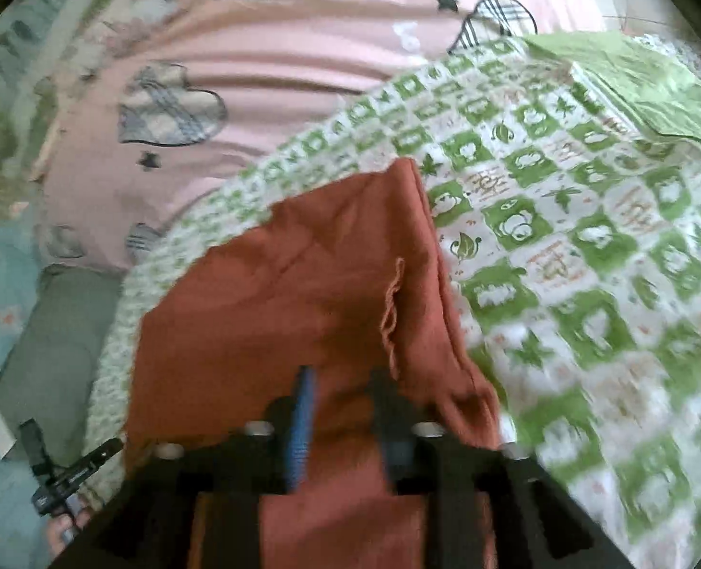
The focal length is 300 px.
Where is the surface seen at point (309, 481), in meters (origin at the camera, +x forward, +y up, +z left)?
(0.131, -0.105, 0.021)

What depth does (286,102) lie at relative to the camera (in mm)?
389

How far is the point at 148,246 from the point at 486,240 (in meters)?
0.664

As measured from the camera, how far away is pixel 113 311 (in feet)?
1.808

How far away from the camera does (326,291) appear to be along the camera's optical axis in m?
0.226

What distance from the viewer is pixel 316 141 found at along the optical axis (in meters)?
0.395

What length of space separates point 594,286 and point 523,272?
1.82 inches

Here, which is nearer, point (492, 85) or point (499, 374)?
point (499, 374)

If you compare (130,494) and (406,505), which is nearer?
(130,494)

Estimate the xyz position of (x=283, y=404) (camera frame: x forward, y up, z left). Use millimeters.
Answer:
(92, -41, 23)

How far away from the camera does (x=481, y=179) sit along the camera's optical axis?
0.207m

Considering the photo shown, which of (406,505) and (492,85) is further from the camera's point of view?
(492,85)

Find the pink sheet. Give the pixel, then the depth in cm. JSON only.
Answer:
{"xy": [257, 54], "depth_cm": 32.6}

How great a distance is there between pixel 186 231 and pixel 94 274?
1.247 ft

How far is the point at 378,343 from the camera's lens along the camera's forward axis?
16.2 cm

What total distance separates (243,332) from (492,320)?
0.694ft

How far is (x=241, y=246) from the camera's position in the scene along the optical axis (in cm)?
33.8

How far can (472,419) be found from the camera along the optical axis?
0.373 ft
